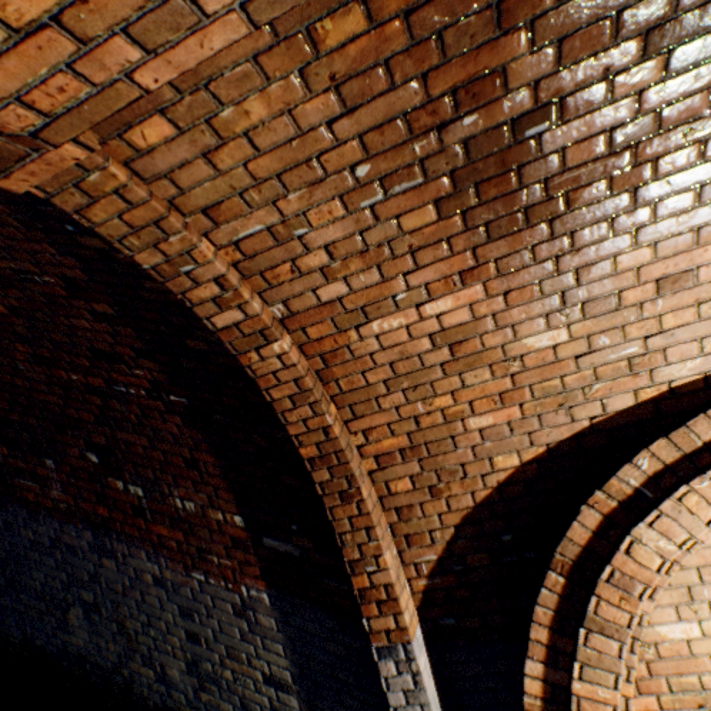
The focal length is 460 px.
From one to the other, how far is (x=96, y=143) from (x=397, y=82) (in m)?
0.89

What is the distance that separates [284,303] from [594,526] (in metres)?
1.89

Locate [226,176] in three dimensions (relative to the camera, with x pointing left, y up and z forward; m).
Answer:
(0.44, 0.61, 1.59)

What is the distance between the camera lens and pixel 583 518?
227cm

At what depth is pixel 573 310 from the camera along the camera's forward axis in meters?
2.12

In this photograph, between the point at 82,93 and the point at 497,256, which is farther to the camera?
the point at 497,256

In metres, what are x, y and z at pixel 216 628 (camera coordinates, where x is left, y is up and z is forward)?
(1.01, -2.00, 3.24)

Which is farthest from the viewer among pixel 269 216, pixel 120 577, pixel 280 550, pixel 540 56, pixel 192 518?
pixel 120 577

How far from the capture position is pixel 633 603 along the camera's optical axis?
7.04 ft

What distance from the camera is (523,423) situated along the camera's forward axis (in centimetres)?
244

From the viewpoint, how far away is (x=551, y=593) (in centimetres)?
231

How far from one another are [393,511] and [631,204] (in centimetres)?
200

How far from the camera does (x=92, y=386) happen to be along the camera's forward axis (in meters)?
3.27

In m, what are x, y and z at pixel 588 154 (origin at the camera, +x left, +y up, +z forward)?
(-0.84, 0.71, 1.66)

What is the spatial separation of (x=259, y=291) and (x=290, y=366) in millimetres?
416

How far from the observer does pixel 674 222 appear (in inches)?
73.2

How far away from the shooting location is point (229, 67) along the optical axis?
126 cm

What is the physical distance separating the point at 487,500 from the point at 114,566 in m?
2.91

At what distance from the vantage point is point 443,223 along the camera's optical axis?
1.85 meters

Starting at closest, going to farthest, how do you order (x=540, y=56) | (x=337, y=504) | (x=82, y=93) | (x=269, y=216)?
(x=82, y=93) < (x=540, y=56) < (x=269, y=216) < (x=337, y=504)

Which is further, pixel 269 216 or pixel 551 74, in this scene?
pixel 269 216

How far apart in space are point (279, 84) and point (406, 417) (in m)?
1.71

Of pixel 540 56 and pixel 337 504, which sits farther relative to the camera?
pixel 337 504
